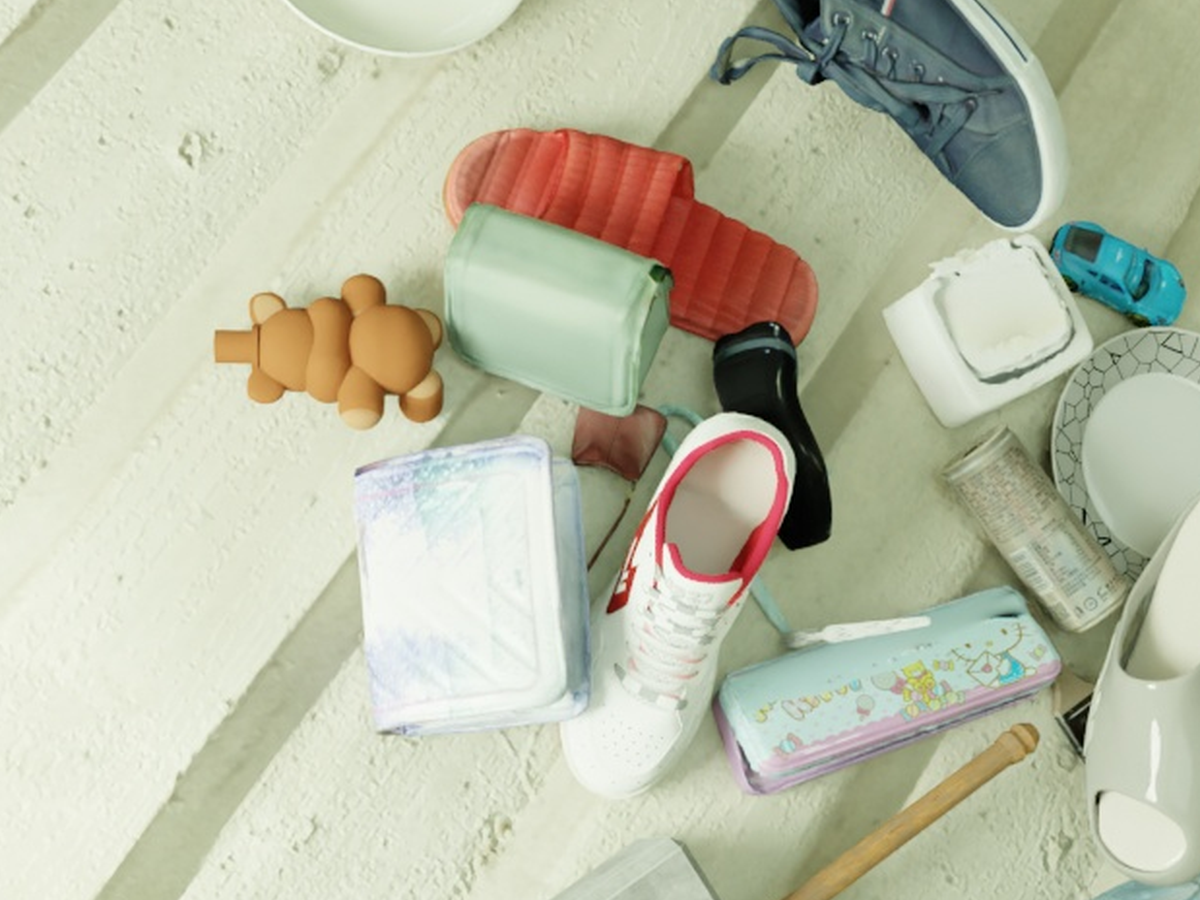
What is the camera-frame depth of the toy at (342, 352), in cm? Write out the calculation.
Opposite edges: (213, 342), (443, 342)
True size across the view: about 13.2 cm
Apparent size = 443 - 213 = 230 px
Focal length: about 1780 px
Depth = focal length * true size / apparent size = 1780 * 13.2 / 230 = 102.2 cm
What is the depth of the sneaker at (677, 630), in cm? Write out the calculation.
Opposite edges: (751, 415), (597, 796)
True size across the view: about 23.3 cm
Apparent size = sqrt((751 - 597)^2 + (796 - 415)^2) = 411 px
Depth = focal length * true size / apparent size = 1780 * 23.3 / 411 = 100.9 cm
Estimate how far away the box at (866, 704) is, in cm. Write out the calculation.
Opposite edges: (724, 746), (1042, 627)
True size across the view: about 20.8 cm
Apparent size = sqrt((1042 - 724)^2 + (746 - 627)^2) = 340 px
Depth = focal length * true size / apparent size = 1780 * 20.8 / 340 = 108.9 cm
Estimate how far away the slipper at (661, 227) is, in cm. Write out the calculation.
Opposite edges: (467, 145), (817, 310)
True size across the view: about 23.7 cm
Apparent size = sqrt((817 - 467)^2 + (310 - 145)^2) = 387 px
Depth = focal length * true size / apparent size = 1780 * 23.7 / 387 = 109.0 cm
